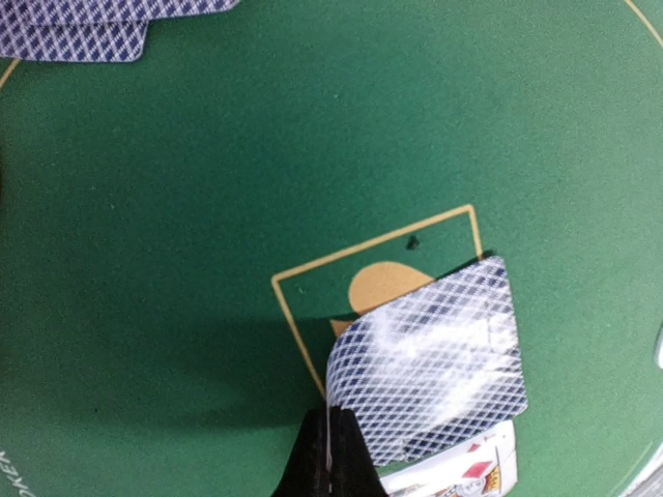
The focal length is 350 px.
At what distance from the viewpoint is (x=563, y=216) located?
93 millimetres

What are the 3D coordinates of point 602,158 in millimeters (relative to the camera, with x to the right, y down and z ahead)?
(91, -28, 91)

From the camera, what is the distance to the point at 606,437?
135mm

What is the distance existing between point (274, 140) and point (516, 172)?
0.065 meters

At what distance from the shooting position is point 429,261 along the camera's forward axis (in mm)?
90

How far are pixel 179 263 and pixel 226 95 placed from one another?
41mm

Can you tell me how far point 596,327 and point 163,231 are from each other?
0.152 m

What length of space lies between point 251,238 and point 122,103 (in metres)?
0.046

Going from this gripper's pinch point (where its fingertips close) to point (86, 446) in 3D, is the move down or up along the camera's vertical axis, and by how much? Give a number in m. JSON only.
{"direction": "down", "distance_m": 0.020}

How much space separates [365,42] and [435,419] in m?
0.109

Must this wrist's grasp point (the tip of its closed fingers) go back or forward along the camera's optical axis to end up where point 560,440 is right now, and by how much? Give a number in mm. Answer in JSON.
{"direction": "forward", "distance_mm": 31}

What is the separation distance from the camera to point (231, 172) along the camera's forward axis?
0.254ft

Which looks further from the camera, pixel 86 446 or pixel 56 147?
pixel 86 446

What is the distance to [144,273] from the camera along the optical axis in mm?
80

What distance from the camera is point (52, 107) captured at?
0.215 feet

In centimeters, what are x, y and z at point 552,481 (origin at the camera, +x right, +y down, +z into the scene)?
(12.3, 13.0, 13.6)

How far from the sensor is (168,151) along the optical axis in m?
0.074

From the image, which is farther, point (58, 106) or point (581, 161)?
point (581, 161)

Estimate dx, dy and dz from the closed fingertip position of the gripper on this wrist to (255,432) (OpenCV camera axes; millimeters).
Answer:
(-23, 6, 2)

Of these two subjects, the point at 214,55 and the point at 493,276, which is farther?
the point at 493,276

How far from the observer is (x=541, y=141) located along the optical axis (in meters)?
0.086

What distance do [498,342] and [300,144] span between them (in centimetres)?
8.1

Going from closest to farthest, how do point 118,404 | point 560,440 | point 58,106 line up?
point 58,106, point 118,404, point 560,440

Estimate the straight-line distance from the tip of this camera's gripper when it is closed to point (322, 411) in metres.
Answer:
0.008

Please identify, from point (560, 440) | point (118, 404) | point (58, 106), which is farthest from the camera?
point (560, 440)

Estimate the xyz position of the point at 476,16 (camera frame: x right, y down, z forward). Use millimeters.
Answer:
(39, -61, 75)

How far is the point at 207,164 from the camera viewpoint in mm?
76
